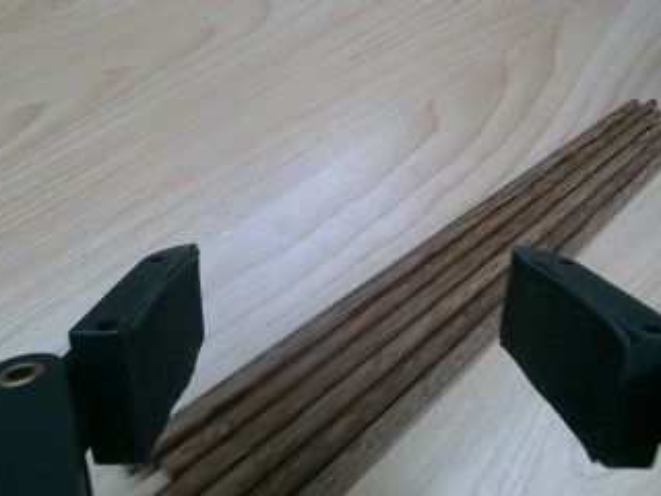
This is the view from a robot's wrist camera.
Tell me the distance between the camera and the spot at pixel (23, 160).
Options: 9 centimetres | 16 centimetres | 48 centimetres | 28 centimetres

16 centimetres

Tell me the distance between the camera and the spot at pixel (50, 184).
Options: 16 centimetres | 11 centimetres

16 centimetres

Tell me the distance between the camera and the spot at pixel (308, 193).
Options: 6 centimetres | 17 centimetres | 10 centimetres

17 centimetres

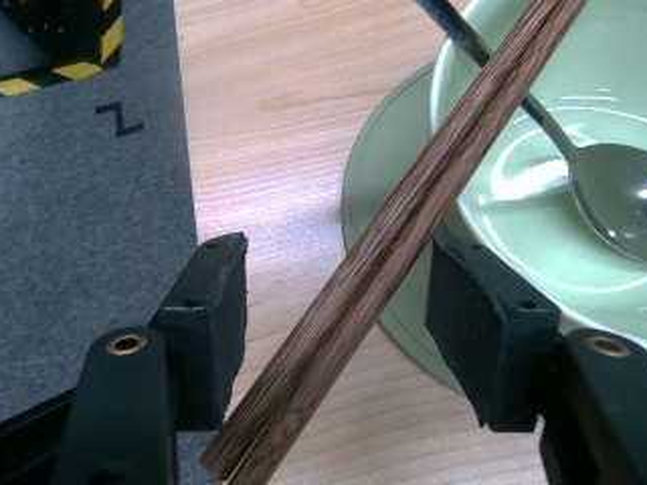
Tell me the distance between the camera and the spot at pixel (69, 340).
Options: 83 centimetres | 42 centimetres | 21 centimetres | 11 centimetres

83 centimetres

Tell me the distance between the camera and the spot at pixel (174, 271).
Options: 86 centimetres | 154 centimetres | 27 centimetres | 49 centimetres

86 centimetres

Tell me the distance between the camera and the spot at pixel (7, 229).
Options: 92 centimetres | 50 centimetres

92 centimetres

